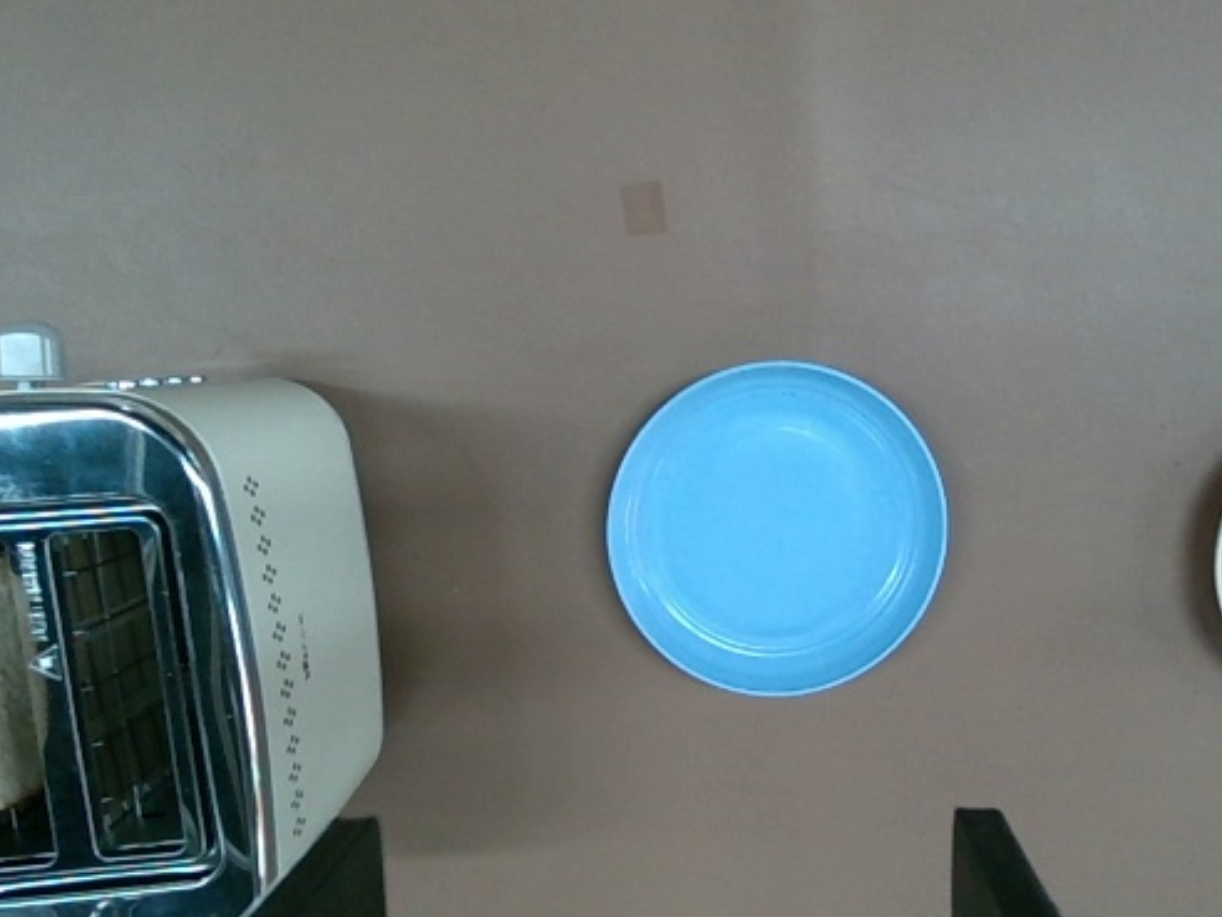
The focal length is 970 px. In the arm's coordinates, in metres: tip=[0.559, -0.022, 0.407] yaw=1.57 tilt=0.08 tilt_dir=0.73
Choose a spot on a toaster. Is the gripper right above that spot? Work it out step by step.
Toaster: at (155, 634)
Going straight down, the gripper lands at: (682, 475)
Gap right in the picture ≈ -0.219 m
Gap up in the picture ≈ -0.035 m
Picture right, in the arm's axes = (cos(yaw), sin(yaw)) = (cos(1.57), sin(1.57)) = (0.001, 1.000)
Picture up, in the arm's axes = (-sin(yaw), cos(yaw)) = (-1.000, 0.001)
Move = gap right * picture right + gap up * picture up = -0.219 * (0.001, 1.000) + (-0.035) * (-1.000, 0.001) = (0.035, -0.219) m
New position = tip + move = (0.559, -0.022) + (0.035, -0.219) = (0.594, -0.241) m
Length of the move = sqrt(0.035^2 + (-0.219)^2) = 0.222 m
Lined up (within 0.02 m)? 0.222 >= 0.02, so no
